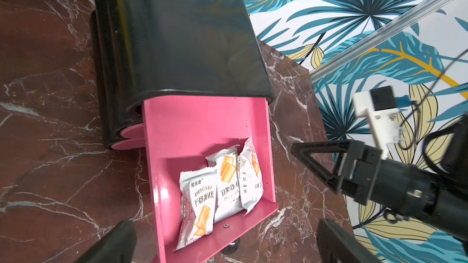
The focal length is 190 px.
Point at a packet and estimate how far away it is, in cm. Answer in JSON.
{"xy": [198, 181], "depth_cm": 20.2}
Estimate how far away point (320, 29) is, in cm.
66.3
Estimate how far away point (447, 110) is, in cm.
53.2
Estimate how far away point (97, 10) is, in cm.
24.4
